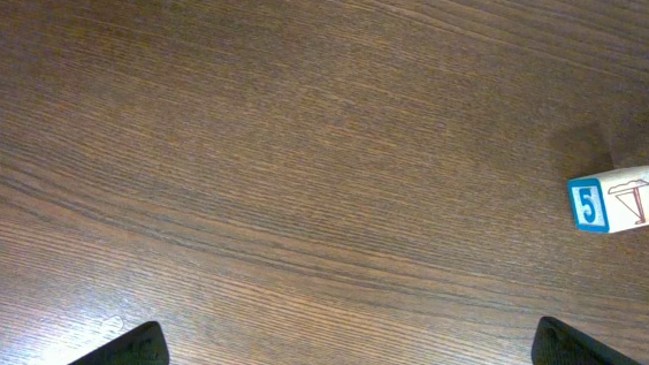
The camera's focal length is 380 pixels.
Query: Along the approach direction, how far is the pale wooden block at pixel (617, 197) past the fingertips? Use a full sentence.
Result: The fingertips would draw even with the pale wooden block at pixel (617, 197) after a forward move of 4.2 in.
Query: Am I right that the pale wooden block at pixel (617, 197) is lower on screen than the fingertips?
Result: No.
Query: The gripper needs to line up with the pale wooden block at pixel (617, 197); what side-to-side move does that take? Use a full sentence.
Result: The left-right offset of the pale wooden block at pixel (617, 197) with respect to the end effector is 5.5 in to the right.
